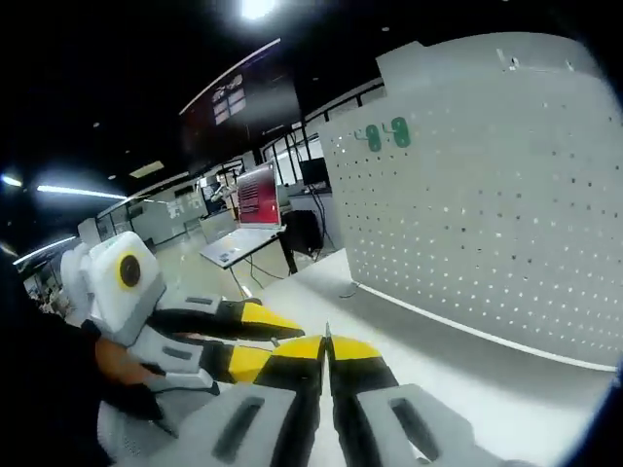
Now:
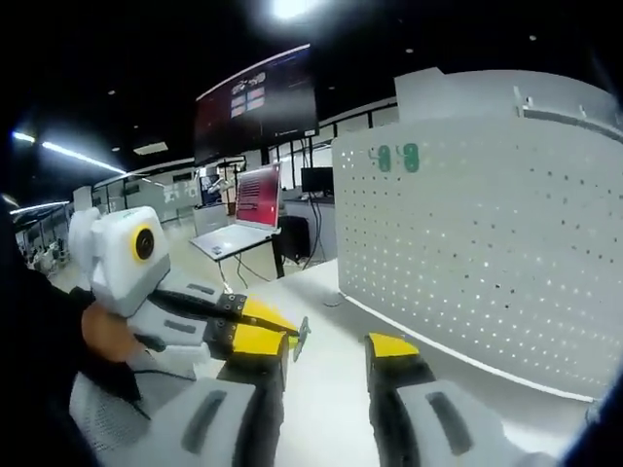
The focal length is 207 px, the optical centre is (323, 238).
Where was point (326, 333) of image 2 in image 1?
[343, 325]
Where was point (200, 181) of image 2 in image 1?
[202, 191]
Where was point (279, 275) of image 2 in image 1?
[292, 272]
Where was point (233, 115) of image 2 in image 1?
[217, 122]
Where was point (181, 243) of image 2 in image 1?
[192, 256]
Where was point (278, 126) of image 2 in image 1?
[264, 125]
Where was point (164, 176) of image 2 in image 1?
[166, 193]
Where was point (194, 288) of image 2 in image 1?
[192, 301]
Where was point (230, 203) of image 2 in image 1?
[235, 208]
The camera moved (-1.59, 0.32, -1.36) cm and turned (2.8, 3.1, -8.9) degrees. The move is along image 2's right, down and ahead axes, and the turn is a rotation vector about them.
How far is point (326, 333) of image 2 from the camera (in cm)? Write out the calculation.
In image 1: (343, 325)
Lens distortion: too large to triangulate
Estimated depth ≈ 37.6 cm
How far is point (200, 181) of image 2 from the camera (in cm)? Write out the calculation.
In image 1: (202, 191)
Lens distortion: too large to triangulate
Estimated depth ≈ 443.9 cm
